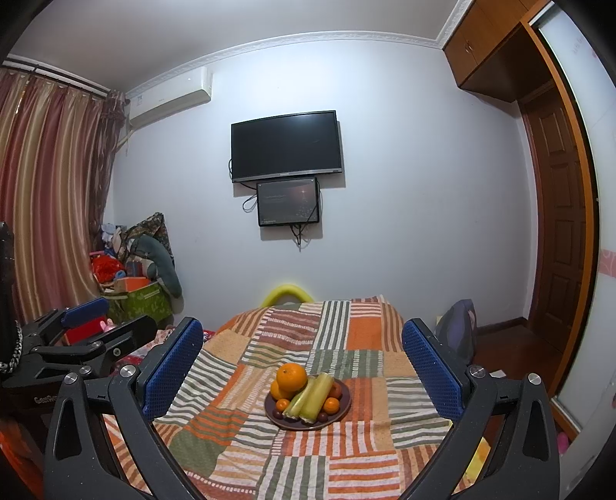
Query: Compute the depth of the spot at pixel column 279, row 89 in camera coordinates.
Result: I'd estimate 4.7 ft.
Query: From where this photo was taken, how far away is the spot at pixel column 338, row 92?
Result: It's about 4.5 ft away.
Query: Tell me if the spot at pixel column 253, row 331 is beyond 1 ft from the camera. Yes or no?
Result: Yes.
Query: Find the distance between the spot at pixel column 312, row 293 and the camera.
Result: It's roughly 5.3 ft from the lens.
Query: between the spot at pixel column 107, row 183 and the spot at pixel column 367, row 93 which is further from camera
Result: The spot at pixel column 107, row 183, by depth.
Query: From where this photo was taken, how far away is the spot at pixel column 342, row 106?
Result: I'd say 4.6 ft.
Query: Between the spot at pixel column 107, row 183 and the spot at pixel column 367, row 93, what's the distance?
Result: Straight line: 7.6 ft.
